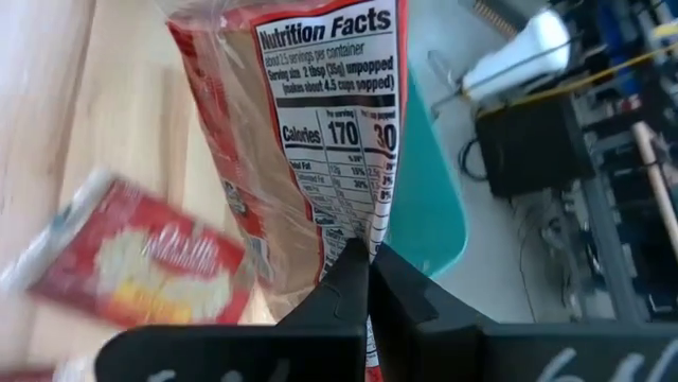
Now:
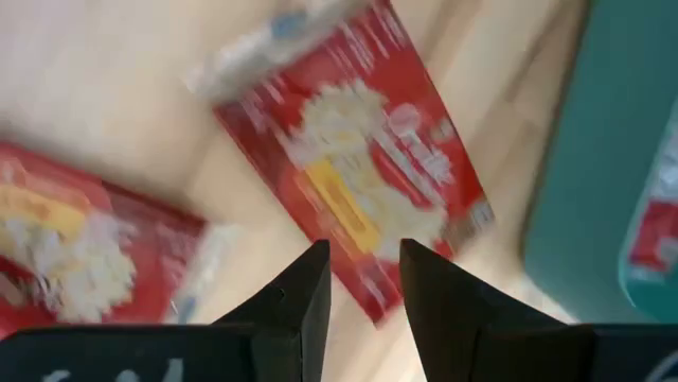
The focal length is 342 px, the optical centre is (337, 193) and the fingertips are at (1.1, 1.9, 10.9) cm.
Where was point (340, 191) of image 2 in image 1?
[147, 294]
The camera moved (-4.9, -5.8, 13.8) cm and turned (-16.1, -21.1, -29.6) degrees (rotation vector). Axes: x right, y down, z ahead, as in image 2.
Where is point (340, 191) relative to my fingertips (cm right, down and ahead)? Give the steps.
Match in image 1: (147, 294)
Lens distortion: small
With the camera's turn undone = (147, 294) rotated by (16.1, 21.1, 29.6) degrees = (288, 130)
Disparity in y = 130 - 191 = -61 px
Pixels from centre = 130 - 193 = -63 px
Depth = (focal length * move down - pixels from centre * move ahead) / disparity = (342 * (-5.8) - (-63) * 13.8) / (-61) = (-1983.6 - (-869.4)) / (-61) = -1114.2 / (-61) = 18.3 cm
Right of the camera = (x - centre x) * depth / focal length = (340 - 337) * 18.3 / 342 = 0.2 cm
Down from the camera = (y - centre y) * depth / focal length = (191 - 193) * 18.3 / 342 = -0.1 cm
From the fingertips = (right, down, depth) - fingertips = (0.2, -0.1, 18.3) - (1.1, 1.9, 10.9) = (-0.9, -2.0, 7.4) cm
Between the fingers? no
